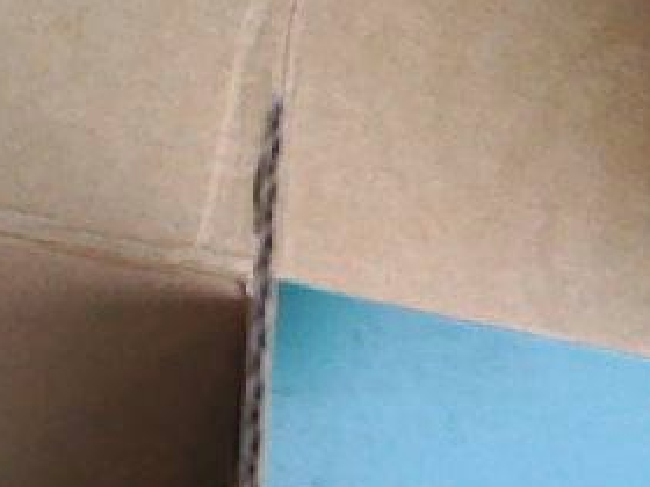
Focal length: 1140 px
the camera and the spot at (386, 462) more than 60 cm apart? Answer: No
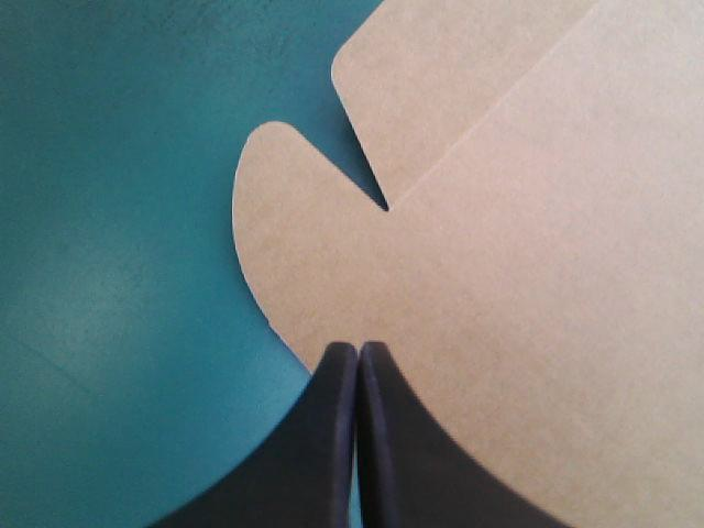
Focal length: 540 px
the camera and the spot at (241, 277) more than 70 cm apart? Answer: No
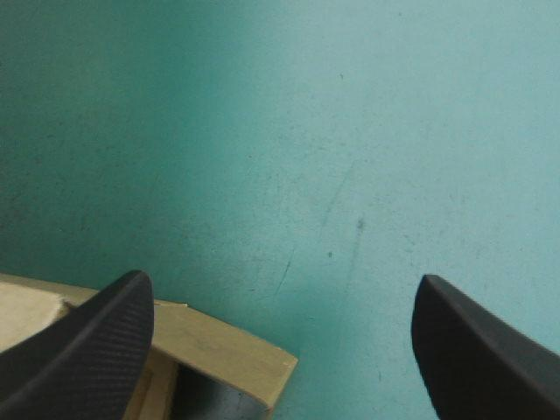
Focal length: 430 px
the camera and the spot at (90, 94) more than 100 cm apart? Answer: No
